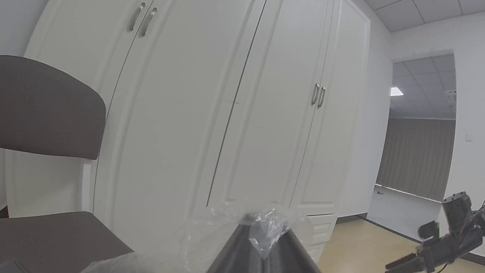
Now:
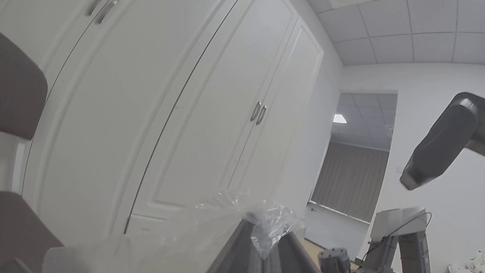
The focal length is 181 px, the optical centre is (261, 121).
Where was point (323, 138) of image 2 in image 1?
[382, 115]
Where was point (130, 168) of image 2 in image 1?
[199, 170]
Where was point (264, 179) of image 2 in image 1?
[333, 164]
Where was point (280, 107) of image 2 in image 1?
[339, 86]
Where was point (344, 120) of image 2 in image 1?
[400, 93]
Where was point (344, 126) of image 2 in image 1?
[402, 99]
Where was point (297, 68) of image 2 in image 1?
[348, 41]
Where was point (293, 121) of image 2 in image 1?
[354, 98]
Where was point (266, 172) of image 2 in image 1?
[335, 156]
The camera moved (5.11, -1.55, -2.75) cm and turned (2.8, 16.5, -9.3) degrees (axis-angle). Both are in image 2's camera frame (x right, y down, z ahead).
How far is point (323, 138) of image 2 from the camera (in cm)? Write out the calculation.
In image 1: (382, 115)
Lens distortion: too large to triangulate
Depth by eye ~ 269.9 cm
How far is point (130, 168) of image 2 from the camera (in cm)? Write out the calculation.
In image 1: (199, 170)
Lens distortion: too large to triangulate
Depth by eye ~ 53.7 cm
